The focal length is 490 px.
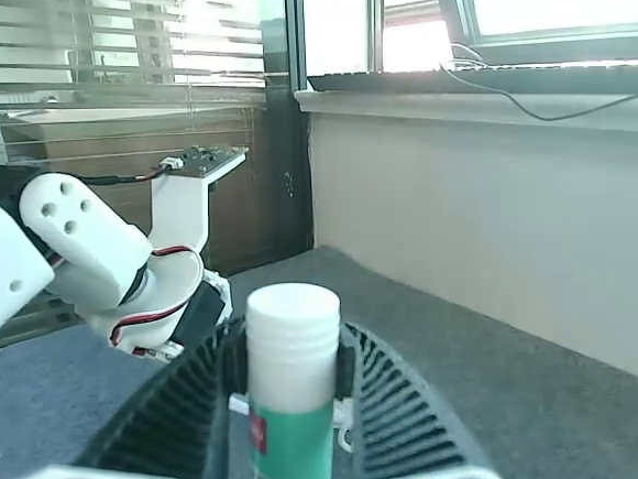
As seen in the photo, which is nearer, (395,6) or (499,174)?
(499,174)

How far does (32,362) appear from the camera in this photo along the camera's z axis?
1.895ft

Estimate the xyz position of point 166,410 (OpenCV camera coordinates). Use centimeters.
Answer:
(-2.8, 3.1, 9.2)

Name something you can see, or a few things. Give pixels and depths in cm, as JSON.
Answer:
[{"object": "upright glue stick", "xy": [290, 388], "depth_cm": 11.4}]

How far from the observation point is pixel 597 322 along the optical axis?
54.8 centimetres

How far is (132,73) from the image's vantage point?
0.665 meters

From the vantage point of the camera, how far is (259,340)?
0.114 meters

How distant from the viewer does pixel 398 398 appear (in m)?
0.097

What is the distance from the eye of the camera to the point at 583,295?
21.77 inches

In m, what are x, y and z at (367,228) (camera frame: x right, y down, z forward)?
(0.078, -0.017, 0.784)

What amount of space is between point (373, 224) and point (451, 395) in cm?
32.8

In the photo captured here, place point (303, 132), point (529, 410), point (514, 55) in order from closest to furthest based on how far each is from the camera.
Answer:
point (529, 410) < point (514, 55) < point (303, 132)

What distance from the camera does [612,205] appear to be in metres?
0.499

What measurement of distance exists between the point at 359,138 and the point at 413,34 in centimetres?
19.6

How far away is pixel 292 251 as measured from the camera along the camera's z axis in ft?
2.916

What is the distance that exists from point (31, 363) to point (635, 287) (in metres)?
0.664

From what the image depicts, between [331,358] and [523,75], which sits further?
[523,75]

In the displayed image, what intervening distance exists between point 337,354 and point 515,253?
1.757ft
